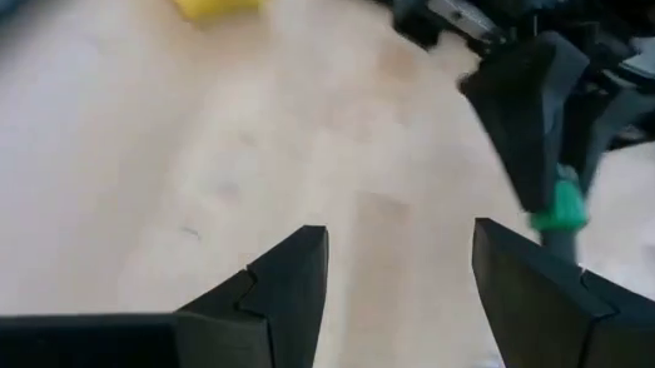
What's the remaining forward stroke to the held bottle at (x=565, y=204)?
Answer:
About 6.5 cm.
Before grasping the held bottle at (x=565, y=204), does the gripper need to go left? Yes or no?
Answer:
No.
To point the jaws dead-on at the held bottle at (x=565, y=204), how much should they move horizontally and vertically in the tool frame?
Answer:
Right: 7.9 cm / down: 2.3 cm.
